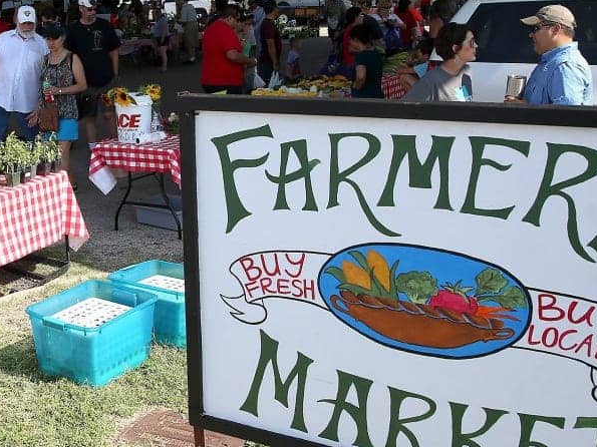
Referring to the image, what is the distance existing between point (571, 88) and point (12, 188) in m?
3.62

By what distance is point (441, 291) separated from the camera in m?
2.10

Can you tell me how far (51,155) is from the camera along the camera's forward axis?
590 cm

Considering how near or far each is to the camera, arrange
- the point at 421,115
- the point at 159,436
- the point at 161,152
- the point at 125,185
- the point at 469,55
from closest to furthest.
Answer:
the point at 421,115, the point at 159,436, the point at 469,55, the point at 161,152, the point at 125,185

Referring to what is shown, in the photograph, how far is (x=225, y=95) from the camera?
90.7 inches

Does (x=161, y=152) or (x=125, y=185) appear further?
(x=125, y=185)

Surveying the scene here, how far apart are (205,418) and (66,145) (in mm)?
5753

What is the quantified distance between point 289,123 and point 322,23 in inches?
1157

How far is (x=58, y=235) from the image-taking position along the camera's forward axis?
5950 millimetres

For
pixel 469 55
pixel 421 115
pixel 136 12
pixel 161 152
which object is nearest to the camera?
pixel 421 115

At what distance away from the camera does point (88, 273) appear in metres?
6.04

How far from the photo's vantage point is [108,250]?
659 centimetres

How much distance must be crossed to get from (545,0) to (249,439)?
558 cm

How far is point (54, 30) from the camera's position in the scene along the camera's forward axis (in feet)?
24.0

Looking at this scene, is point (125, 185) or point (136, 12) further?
point (136, 12)

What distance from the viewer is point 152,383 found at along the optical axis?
4.28 m

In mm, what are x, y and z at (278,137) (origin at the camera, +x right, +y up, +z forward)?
(-54, 231, 2215)

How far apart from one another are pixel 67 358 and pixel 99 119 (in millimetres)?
9083

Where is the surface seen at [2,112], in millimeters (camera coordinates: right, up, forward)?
(-2908, 1089, 7989)

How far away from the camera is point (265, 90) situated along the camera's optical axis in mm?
6870

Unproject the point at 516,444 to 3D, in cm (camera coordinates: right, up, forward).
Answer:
(54, -55, 209)

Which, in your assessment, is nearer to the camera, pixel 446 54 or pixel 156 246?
pixel 446 54

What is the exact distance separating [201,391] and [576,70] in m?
3.12
